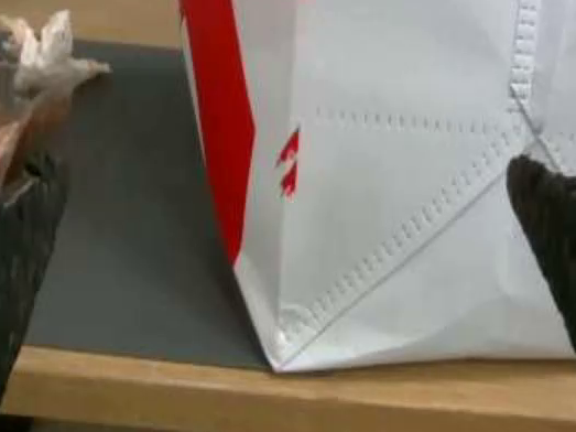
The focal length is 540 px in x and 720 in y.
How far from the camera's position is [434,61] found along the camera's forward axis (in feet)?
0.749

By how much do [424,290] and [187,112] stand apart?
28.4cm

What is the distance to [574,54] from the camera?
24.2 centimetres

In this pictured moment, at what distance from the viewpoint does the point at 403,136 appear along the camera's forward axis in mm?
235

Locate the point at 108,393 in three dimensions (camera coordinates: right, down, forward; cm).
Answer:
(-8.9, 6.6, 26.4)

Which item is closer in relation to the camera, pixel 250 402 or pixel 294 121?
pixel 294 121

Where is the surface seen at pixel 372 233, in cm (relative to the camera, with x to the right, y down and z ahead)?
(3.9, 0.6, 25.2)

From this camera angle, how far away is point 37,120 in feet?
1.298

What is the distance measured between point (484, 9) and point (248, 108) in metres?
0.104

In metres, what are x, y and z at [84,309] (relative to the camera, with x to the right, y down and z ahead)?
(-0.111, 0.038, 0.287)

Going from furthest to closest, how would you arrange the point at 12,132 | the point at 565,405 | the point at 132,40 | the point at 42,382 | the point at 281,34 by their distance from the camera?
the point at 132,40
the point at 12,132
the point at 565,405
the point at 42,382
the point at 281,34

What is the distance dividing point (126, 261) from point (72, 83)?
220 mm

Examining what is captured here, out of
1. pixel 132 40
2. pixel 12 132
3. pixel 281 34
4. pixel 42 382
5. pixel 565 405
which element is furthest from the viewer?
pixel 132 40

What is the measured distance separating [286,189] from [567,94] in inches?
5.11

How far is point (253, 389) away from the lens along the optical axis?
10.65 inches

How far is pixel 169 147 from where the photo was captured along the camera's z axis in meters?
0.434

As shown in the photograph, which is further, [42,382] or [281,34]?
[42,382]

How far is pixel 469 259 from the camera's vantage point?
270 mm

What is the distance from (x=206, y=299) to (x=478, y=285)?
0.145m

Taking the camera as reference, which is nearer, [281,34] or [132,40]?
[281,34]

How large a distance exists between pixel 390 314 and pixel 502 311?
6.1 centimetres

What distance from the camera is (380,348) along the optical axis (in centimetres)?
28.6

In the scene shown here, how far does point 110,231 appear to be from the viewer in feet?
1.117
